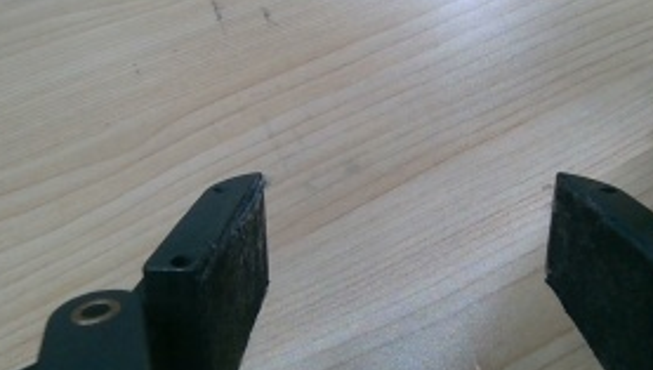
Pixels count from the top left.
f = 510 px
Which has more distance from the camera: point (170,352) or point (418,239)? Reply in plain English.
Point (418,239) is the more distant one.
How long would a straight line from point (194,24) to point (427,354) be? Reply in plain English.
My estimate is 7.3 in.
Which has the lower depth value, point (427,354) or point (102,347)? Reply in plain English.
I'd say point (102,347).
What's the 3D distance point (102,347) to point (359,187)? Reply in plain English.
I get 4.8 in.
